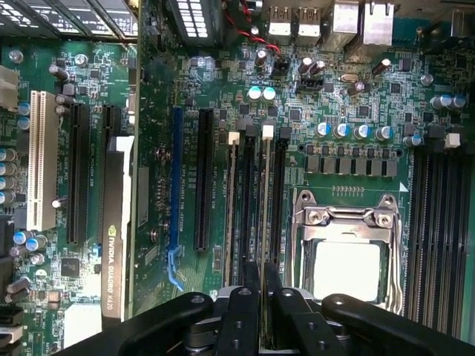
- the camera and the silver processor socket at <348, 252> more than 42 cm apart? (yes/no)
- No.
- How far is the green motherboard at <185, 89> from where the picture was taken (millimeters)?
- I'd estimate 192 mm.
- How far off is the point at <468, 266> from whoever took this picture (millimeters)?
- About 197 mm from the camera.
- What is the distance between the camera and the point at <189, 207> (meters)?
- That's 0.194 m.
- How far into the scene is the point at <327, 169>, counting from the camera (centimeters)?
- Roughly 18.9 cm from the viewpoint.
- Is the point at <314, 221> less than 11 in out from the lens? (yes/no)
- Yes.
